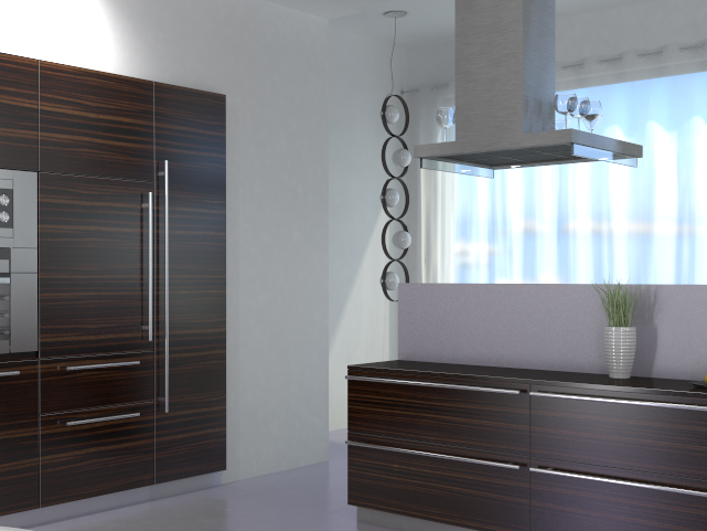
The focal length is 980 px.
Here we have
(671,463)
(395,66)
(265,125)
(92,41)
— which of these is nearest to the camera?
(671,463)

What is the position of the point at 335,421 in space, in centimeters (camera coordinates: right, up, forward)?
(-16, -136, 853)

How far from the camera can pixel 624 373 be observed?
473cm

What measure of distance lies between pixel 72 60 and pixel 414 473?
2.92m

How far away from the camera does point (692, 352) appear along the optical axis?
4691 millimetres

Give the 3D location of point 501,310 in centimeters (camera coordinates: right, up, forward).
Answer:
(79, -24, 531)

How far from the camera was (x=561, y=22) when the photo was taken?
842cm

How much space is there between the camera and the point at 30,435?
506cm

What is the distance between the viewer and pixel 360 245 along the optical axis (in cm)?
882

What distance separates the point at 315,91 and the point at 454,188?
7.60 feet

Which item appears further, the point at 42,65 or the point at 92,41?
the point at 92,41

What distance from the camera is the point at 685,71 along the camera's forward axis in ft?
25.3

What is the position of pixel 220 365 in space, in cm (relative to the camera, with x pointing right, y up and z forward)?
(-85, -64, 616)

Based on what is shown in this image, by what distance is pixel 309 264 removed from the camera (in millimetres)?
6946

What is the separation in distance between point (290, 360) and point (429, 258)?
106 inches

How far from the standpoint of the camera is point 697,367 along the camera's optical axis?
467 centimetres

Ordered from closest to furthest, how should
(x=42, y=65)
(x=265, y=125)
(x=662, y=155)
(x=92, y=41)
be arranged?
(x=42, y=65)
(x=92, y=41)
(x=265, y=125)
(x=662, y=155)

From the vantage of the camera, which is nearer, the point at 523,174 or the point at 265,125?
the point at 265,125

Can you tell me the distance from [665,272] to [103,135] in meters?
4.55

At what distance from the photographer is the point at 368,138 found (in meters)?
8.93

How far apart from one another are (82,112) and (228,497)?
7.99 feet

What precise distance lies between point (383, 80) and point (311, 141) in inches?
92.9

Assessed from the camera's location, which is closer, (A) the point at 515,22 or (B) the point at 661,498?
(B) the point at 661,498
